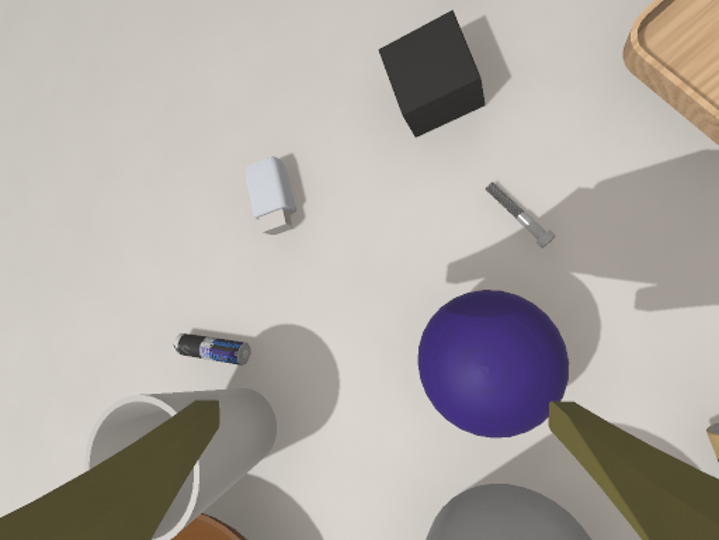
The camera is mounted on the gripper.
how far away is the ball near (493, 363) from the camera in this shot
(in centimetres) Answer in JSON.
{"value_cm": 17.7}

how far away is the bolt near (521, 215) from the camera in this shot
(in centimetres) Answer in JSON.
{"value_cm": 23.5}

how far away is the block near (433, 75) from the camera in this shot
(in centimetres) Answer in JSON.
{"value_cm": 23.0}

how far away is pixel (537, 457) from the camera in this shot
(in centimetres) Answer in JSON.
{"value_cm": 23.0}

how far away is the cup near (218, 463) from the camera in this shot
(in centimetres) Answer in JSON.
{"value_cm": 21.2}

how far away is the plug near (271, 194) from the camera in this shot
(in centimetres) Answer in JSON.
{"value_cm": 27.5}

